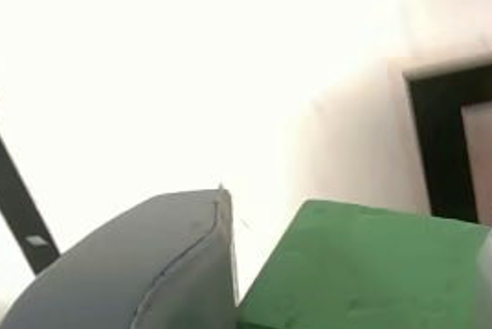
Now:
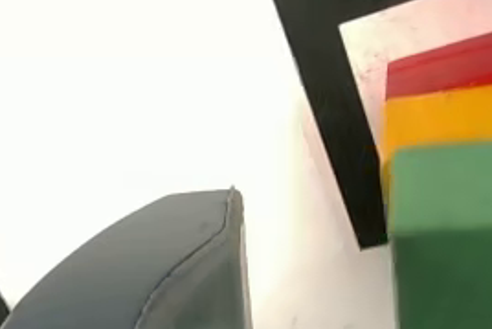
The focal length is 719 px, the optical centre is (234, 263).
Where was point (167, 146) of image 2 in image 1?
[281, 199]
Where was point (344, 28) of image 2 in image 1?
[465, 111]
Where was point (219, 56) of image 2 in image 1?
[345, 125]
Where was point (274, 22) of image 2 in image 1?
[402, 102]
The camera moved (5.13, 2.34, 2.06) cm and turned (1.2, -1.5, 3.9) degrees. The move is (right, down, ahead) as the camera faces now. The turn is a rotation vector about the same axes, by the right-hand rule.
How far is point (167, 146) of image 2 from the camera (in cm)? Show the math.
Same point in image 1: (281, 199)
Lens distortion: small
With the camera's turn undone = (281, 199) rotated by (-1.2, 1.5, -3.9) degrees = (296, 210)
Parallax in x = 296 - 167 = 129 px
Pixels from centre = 296 - 234 = 62 px
Depth = (focal length * move right - pixels from centre * move ahead) / parallax = (719 * 5.13 - 62 * 2.06) / 129 = (3688.47 - 127.72) / 129 = 3560.75 / 129 = 27.6 cm
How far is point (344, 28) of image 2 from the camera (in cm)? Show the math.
Same point in image 1: (465, 111)
Lens distortion: small
With the camera's turn undone = (465, 111) rotated by (-1.2, 1.5, -3.9) degrees = (474, 109)
Parallax in x = 474 - 344 = 130 px
Pixels from centre = 474 - 234 = 240 px
Depth = (focal length * move right - pixels from centre * move ahead) / parallax = (719 * 5.13 - 240 * 2.06) / 130 = (3688.47 - 494.4) / 130 = 3194.07 / 130 = 24.6 cm
